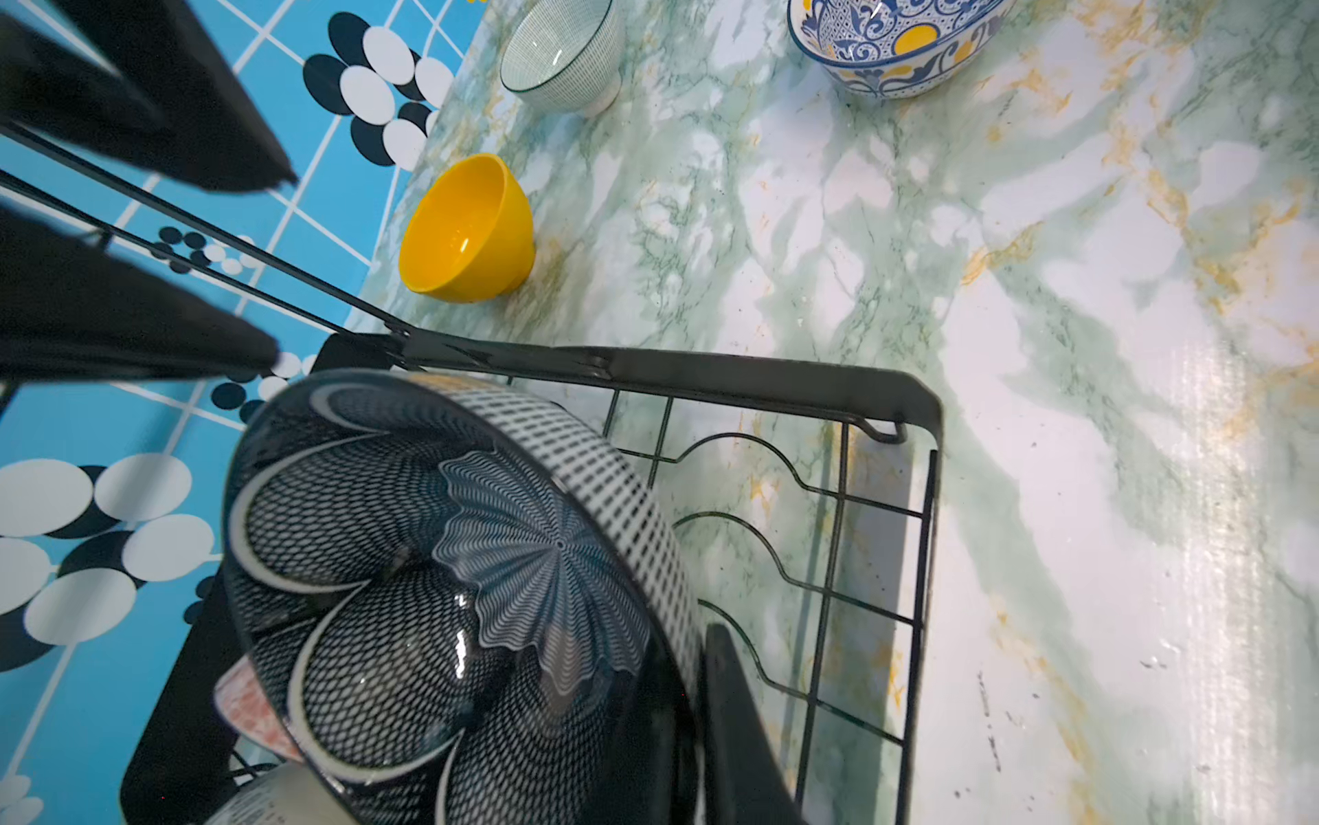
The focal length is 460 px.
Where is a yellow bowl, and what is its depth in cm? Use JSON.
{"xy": [488, 245], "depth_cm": 30.9}
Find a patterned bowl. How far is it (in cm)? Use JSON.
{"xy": [551, 87], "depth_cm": 34.3}
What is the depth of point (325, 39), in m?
0.492
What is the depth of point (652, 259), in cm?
31.1
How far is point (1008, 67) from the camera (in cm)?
24.2
